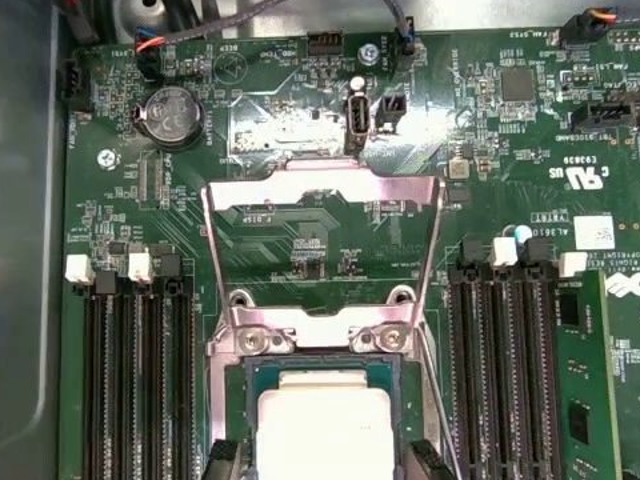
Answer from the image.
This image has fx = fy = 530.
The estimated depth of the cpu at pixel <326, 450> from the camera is 6.6 in.
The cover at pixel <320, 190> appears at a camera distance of 5.2 in.
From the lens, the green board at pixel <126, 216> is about 7.2 in away.
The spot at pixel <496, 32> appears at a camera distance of 7.6 in.
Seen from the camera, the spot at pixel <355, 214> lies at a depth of 7.3 in.
